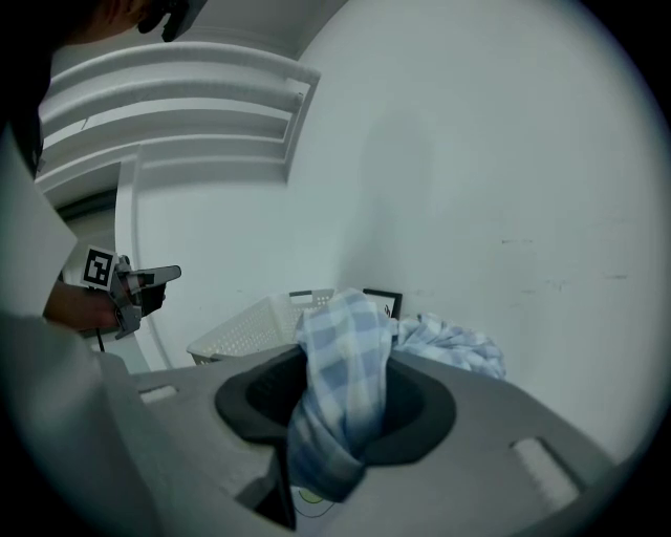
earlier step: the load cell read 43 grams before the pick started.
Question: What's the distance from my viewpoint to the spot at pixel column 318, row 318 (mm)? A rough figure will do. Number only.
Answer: 102

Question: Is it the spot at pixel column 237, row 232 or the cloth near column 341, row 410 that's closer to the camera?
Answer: cloth near column 341, row 410

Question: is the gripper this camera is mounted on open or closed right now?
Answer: closed or nearly closed

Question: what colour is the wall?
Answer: white

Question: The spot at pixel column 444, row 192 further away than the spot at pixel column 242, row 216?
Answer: No

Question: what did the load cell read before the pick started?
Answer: it read 43 grams.

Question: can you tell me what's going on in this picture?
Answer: a gripper is holding up a blue and white checked cloth near a white wall, with a pale basket and more cloth behind it and another hand-held gripper off to the left.

